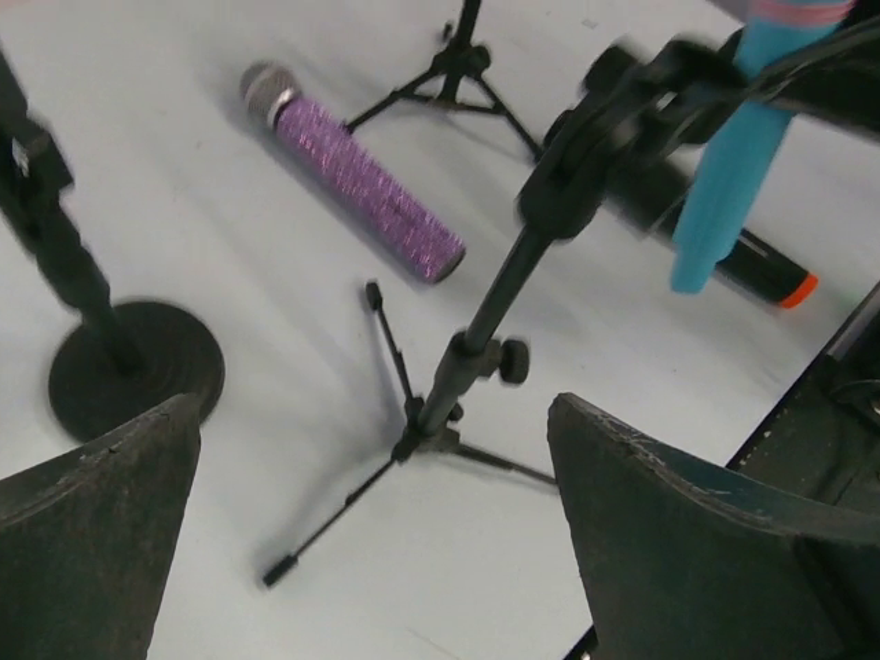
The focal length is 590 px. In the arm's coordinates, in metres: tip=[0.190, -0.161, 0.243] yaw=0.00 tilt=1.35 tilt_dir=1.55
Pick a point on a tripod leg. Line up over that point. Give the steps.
Tripod leg: at (288, 563)
Spot straight below the gripper: (342, 543)
Offset right in the picture ≈ -0.032 m
Offset up in the picture ≈ -0.013 m
Picture right, in the arm's axes = (cos(yaw), sin(yaw)) = (cos(0.00), sin(0.00)) = (1.000, 0.000)
Picture up, in the arm's axes = (-sin(yaw), cos(yaw)) = (0.000, 1.000)
Move = offset right · picture right + offset up · picture up = -0.032 · (1.000, 0.000) + (-0.013) · (0.000, 1.000) = (-0.032, -0.013) m
Goal = tip + move = (0.190, -0.161) + (-0.032, -0.013) = (0.158, -0.174) m
Distance to move = √((-0.032)² + (-0.013)²) = 0.035 m
Lined up before moving (within 0.02 m)? 0.035 ≥ 0.02, so no
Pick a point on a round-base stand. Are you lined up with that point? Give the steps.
Round-base stand: at (98, 398)
Spot straight below the gripper: (342, 543)
Offset right in the picture ≈ -0.156 m
Offset up in the picture ≈ 0.082 m
Picture right, in the arm's axes = (cos(yaw), sin(yaw)) = (cos(0.00), sin(0.00)) = (1.000, 0.000)
Picture up, in the arm's axes = (-sin(yaw), cos(yaw)) = (0.000, 1.000)
Move = offset right · picture right + offset up · picture up = -0.156 · (1.000, 0.000) + 0.082 · (0.000, 1.000) = (-0.156, 0.082) m
Goal = tip + move = (0.190, -0.161) + (-0.156, 0.082) = (0.034, -0.079) m
Distance to move = √((-0.156)² + 0.082²) = 0.176 m
Lined up (within 0.02 m)? 0.176 ≥ 0.02, so no
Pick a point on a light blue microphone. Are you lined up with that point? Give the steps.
Light blue microphone: at (729, 198)
Spot straight below the gripper: (342, 543)
Offset right in the picture ≈ 0.195 m
Offset up in the picture ≈ 0.152 m
Picture right, in the arm's axes = (cos(yaw), sin(yaw)) = (cos(0.00), sin(0.00)) = (1.000, 0.000)
Picture up, in the arm's axes = (-sin(yaw), cos(yaw)) = (0.000, 1.000)
Move = offset right · picture right + offset up · picture up = 0.195 · (1.000, 0.000) + 0.152 · (0.000, 1.000) = (0.195, 0.152) m
Goal = tip + move = (0.190, -0.161) + (0.195, 0.152) = (0.385, -0.009) m
Distance to move = √(0.195² + 0.152²) = 0.247 m
Lined up (within 0.02 m)? 0.247 ≥ 0.02, so no
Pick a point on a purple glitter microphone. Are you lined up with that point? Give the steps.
Purple glitter microphone: at (312, 134)
Spot straight below the gripper: (342, 543)
Offset right in the picture ≈ -0.032 m
Offset up in the picture ≈ 0.299 m
Picture right, in the arm's axes = (cos(yaw), sin(yaw)) = (cos(0.00), sin(0.00)) = (1.000, 0.000)
Picture up, in the arm's axes = (-sin(yaw), cos(yaw)) = (0.000, 1.000)
Move = offset right · picture right + offset up · picture up = -0.032 · (1.000, 0.000) + 0.299 · (0.000, 1.000) = (-0.032, 0.299) m
Goal = tip + move = (0.190, -0.161) + (-0.032, 0.299) = (0.158, 0.138) m
Distance to move = √((-0.032)² + 0.299²) = 0.301 m
Lined up (within 0.02 m)? 0.301 ≥ 0.02, so no
